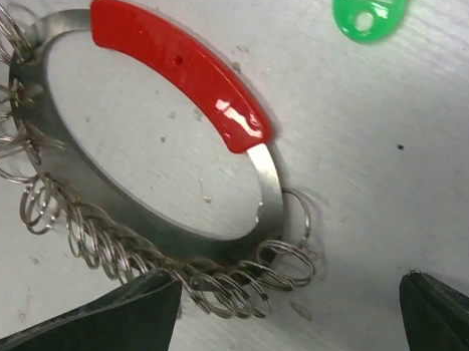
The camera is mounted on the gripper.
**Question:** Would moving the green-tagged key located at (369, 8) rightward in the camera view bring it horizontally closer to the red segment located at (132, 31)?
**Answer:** No

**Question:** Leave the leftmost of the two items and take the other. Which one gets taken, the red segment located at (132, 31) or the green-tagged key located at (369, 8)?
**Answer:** The green-tagged key

